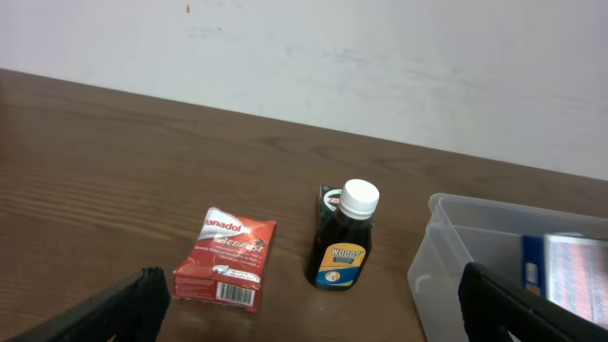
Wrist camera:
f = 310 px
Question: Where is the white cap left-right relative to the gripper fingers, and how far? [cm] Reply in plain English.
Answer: About 4.3 centimetres to the right.

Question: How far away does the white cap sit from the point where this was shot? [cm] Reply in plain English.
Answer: 24.5 centimetres or so.

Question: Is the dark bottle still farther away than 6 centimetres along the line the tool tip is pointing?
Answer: yep

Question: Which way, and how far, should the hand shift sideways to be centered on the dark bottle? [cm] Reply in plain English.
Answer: That's 3.2 centimetres to the right.

